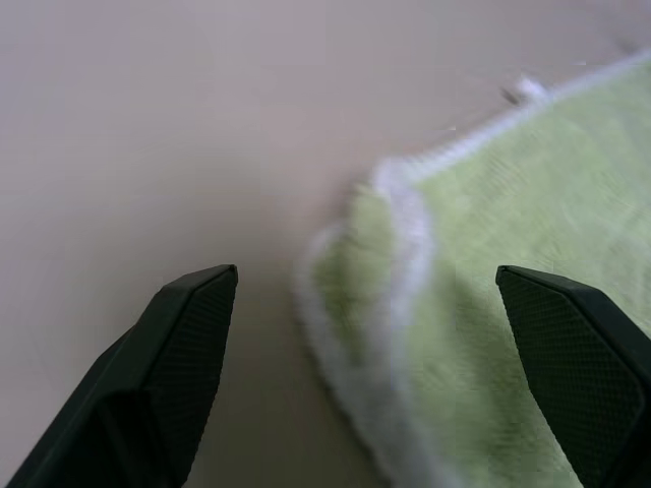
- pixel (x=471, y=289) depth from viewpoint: 12 cm
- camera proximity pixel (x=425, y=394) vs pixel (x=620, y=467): pixel (x=620, y=467)
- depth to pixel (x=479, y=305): 12 cm
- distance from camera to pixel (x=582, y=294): 7 cm
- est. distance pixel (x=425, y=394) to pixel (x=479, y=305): 3 cm
